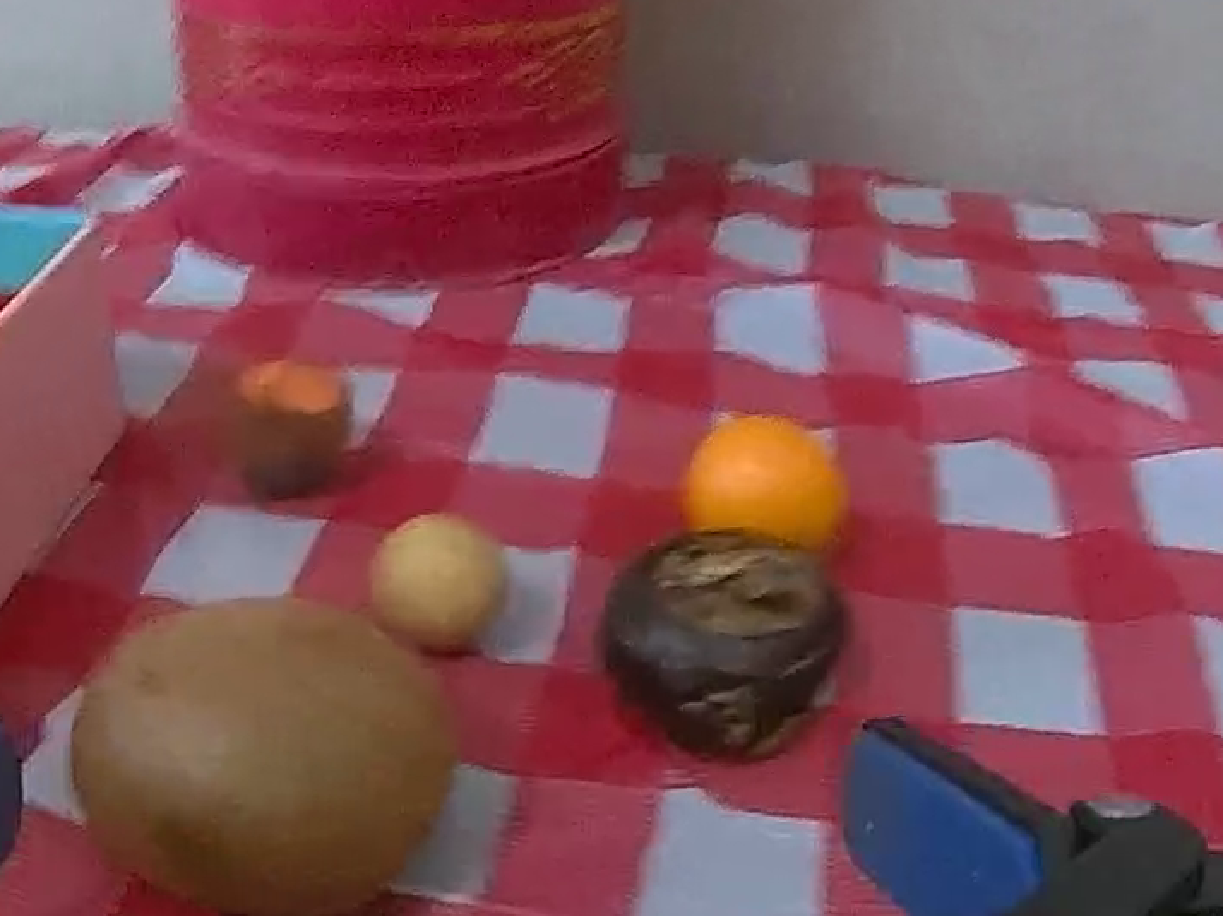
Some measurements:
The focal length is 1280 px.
What's the actual width across the pale round fruit at pixel 262,761 in mm? Roughly is fine. Say it as you would aloud.
Answer:
fifty-six millimetres
how far the orange fruit at pixel 757,475 from the pale round fruit at pixel 262,761
(Unit: mm) Roughly is fine. Say it as you would aloud.
Answer:
one hundred twenty-four millimetres
Could you estimate how far the orange fruit at pixel 757,475 is from the camera in mm? Roughly is fine. Say it as you would aloud.
Answer:
two hundred fifty-three millimetres
distance from camera to the pale round fruit at pixel 262,761 in mm? Roughly is fine. Say it as you would aloud.
Answer:
one hundred seventy-six millimetres
